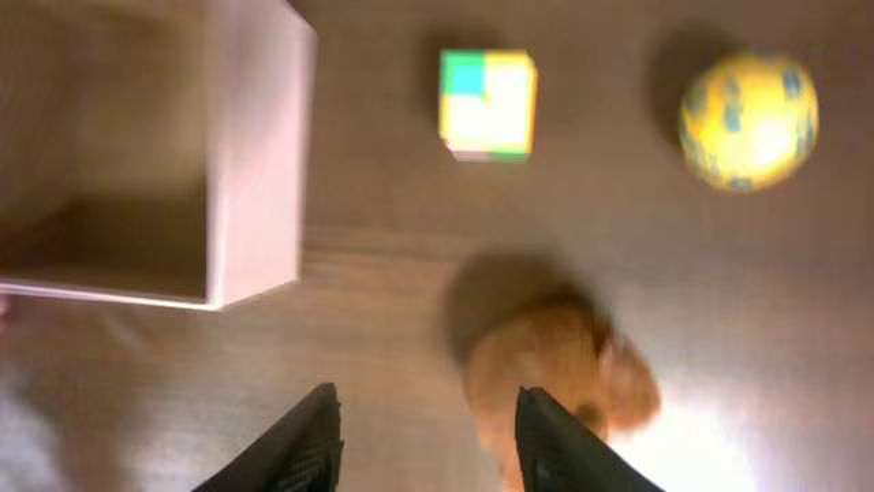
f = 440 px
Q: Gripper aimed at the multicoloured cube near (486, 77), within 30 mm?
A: No
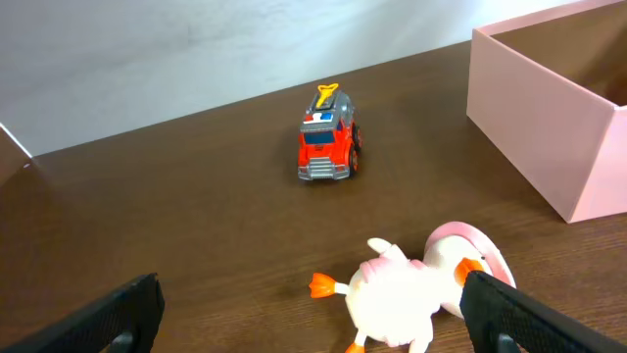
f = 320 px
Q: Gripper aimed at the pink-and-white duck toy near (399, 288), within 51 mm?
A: No
